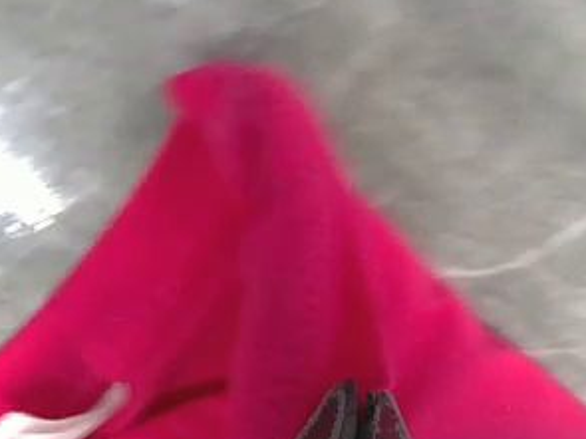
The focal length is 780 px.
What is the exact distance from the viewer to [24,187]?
18.9 cm

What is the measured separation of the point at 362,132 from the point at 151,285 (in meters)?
0.064

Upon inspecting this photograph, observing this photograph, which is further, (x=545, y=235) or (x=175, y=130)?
(x=545, y=235)

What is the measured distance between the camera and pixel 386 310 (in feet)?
0.656

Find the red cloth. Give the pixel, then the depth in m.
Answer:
(281, 273), 0.189 m

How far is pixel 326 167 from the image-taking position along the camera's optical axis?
0.190 m

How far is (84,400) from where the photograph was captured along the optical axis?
0.653 ft

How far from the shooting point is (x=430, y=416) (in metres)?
0.207

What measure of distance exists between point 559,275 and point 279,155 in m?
0.091

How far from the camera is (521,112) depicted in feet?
0.663

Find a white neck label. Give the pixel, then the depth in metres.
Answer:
[42, 430], 0.196 metres

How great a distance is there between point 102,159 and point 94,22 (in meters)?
0.030

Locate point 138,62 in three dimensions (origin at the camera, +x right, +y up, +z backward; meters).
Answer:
(-0.034, 0.034, -0.185)

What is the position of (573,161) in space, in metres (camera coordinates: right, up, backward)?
(0.077, 0.016, -0.208)

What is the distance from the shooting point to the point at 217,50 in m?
0.186

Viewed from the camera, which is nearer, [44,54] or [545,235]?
[44,54]

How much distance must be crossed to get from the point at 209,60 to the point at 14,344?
0.084 m

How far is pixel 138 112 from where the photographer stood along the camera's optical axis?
188mm
